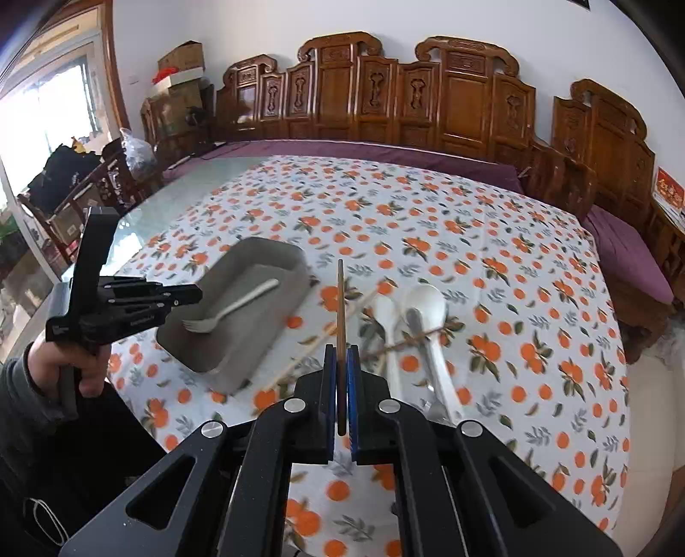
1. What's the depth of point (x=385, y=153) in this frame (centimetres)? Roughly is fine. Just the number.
110
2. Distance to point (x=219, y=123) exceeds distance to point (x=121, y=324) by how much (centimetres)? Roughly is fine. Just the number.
147
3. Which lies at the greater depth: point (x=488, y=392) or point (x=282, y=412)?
point (x=488, y=392)
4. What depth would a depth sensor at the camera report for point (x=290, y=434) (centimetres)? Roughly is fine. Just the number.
7
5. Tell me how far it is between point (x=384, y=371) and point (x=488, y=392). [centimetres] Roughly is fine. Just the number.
12
